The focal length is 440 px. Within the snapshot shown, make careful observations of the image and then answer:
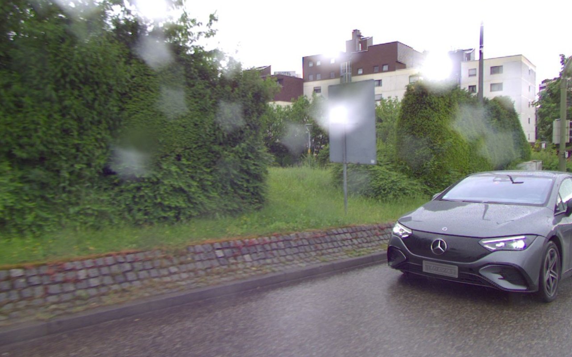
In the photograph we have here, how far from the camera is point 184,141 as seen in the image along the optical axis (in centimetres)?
749

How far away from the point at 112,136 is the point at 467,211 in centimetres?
535

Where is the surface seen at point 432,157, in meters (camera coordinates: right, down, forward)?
(3.87, -0.53, 12.12)

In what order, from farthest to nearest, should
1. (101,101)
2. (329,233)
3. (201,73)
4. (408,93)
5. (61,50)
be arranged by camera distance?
(408,93) > (201,73) > (329,233) > (101,101) > (61,50)

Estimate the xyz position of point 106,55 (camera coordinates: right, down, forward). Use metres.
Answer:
(-2.70, -1.78, 6.45)

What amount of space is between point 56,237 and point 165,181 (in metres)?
1.92

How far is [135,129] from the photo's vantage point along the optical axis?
22.8 ft

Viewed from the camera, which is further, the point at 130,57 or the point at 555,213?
the point at 130,57

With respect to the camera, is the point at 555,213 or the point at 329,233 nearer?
the point at 555,213

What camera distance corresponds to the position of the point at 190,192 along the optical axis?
291 inches

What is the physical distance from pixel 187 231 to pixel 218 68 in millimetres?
3527

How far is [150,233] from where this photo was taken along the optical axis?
607 centimetres

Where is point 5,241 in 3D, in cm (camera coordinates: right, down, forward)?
(-344, 75, 523)

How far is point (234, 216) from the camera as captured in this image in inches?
312

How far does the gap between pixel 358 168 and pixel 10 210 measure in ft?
29.9

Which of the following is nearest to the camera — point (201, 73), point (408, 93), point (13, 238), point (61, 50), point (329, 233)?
point (13, 238)

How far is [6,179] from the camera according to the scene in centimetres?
536

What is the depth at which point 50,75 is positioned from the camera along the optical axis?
596 cm

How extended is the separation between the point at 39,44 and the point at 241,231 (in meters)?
3.78

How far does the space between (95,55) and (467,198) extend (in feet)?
19.1

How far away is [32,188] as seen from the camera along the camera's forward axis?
5.86m

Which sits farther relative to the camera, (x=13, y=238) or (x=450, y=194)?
(x=450, y=194)

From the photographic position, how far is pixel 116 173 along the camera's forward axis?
22.7 ft
